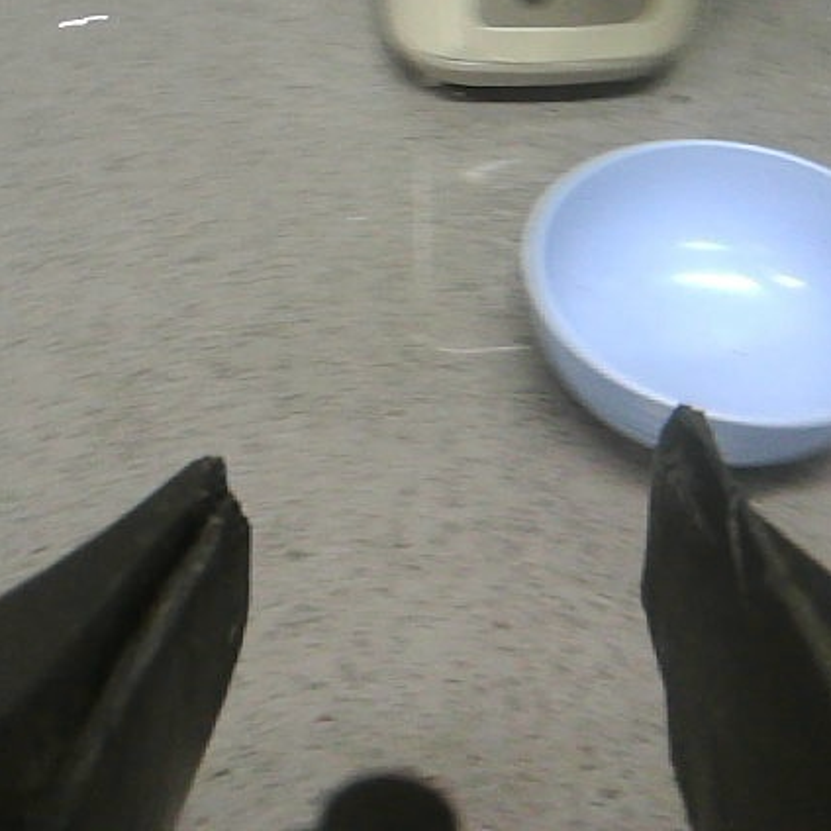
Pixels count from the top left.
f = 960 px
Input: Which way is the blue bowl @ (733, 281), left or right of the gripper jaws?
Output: right
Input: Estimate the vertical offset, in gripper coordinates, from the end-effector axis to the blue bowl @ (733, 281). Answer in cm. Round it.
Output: 4 cm down
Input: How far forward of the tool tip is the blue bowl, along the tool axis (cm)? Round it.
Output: 25 cm
